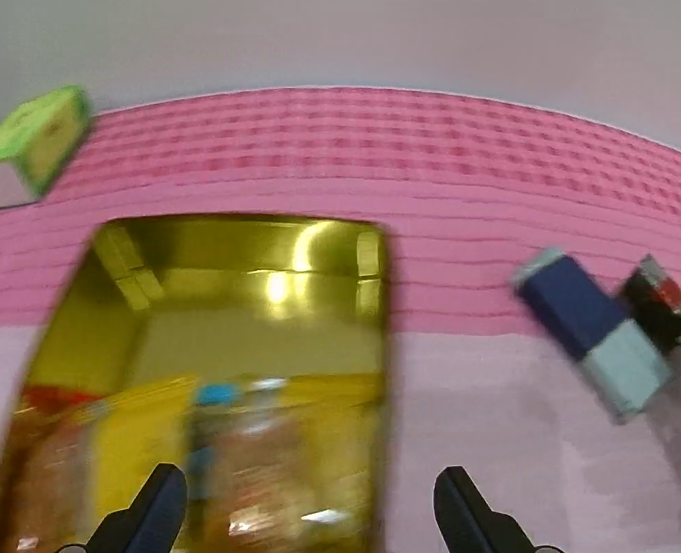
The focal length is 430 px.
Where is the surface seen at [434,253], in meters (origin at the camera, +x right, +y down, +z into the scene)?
(0.061, -0.016, 0.271)

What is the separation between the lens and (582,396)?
0.679 feet

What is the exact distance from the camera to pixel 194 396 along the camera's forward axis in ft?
0.561

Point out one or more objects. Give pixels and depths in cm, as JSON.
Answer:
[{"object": "blue packet", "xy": [590, 326], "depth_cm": 21.7}, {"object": "open tin", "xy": [238, 250], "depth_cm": 24.7}]

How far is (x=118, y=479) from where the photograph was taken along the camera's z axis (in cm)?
14.3

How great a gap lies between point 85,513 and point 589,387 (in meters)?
0.268

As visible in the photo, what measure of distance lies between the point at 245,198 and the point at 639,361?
28.5 cm

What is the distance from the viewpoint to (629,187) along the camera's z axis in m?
0.337

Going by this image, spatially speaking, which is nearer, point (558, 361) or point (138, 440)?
point (138, 440)

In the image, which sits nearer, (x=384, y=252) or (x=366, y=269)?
(x=384, y=252)

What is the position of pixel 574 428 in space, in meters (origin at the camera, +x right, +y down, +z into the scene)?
(0.129, 0.076, 0.195)

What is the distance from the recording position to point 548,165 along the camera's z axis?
344 mm

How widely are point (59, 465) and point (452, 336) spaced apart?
0.213 m

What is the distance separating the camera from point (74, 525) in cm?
13.1

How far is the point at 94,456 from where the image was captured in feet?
0.493

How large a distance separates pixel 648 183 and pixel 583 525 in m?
0.351

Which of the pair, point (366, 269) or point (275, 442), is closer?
point (275, 442)

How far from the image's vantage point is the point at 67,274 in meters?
0.267
